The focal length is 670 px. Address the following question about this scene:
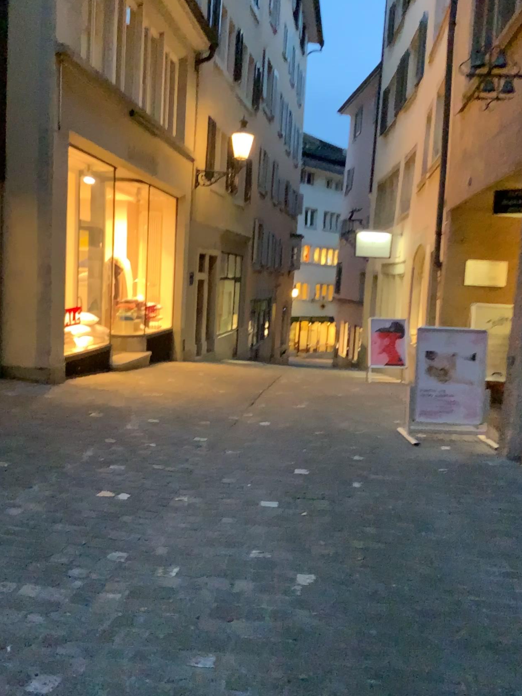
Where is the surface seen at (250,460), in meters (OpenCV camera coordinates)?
(-0.08, 0.81, 4.76)

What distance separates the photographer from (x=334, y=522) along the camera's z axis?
356 cm

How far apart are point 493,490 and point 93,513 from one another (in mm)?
2469

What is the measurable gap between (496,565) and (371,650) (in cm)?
103

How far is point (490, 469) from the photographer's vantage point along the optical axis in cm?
475

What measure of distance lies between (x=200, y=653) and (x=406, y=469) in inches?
107

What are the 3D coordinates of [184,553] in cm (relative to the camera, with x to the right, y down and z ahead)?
(-35, 95, 308)

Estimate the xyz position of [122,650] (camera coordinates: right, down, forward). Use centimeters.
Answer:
(-47, 103, 227)

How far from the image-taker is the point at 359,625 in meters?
2.47

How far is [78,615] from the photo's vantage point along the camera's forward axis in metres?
2.48

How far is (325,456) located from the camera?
4962 mm

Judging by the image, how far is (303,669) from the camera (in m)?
2.19

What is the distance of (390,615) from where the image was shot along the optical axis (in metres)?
2.55

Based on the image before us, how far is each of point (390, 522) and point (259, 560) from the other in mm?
899

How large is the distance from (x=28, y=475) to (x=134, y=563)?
138cm

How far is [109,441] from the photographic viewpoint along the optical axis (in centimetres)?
495

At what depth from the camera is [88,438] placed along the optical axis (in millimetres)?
4976
